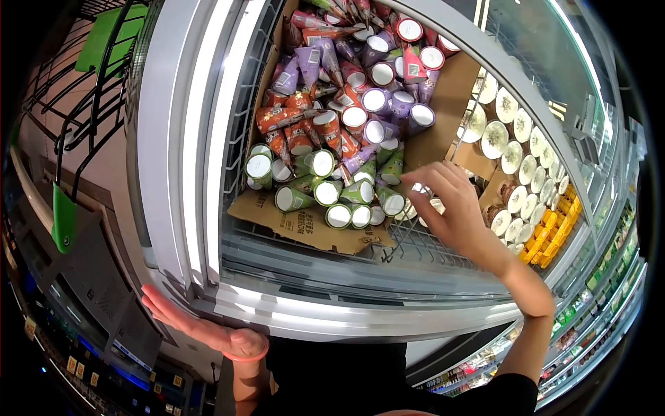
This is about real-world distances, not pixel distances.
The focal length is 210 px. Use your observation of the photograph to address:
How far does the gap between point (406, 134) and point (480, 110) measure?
0.215 metres

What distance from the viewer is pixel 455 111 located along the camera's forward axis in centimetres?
33.2

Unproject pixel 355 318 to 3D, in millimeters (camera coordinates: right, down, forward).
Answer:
(34, 140, 244)

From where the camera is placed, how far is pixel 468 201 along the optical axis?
7.44 inches

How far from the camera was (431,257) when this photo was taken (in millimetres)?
518

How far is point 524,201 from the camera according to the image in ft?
1.654

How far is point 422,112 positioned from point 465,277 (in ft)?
1.689

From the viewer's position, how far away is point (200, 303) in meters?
0.194

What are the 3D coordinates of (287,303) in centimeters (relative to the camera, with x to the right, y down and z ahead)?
(-4.8, 11.1, 22.7)

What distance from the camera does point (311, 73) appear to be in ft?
1.310

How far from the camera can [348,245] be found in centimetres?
45.7

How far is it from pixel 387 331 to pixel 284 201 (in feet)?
1.114

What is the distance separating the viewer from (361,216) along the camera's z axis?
51.0 centimetres

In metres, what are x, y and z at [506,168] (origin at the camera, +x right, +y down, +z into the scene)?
(0.504, -0.112, 0.442)

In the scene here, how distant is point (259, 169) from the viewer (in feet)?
1.354

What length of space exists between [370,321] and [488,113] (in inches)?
22.11

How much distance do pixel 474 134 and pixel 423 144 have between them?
0.448ft

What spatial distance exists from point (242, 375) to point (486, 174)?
2.602 ft
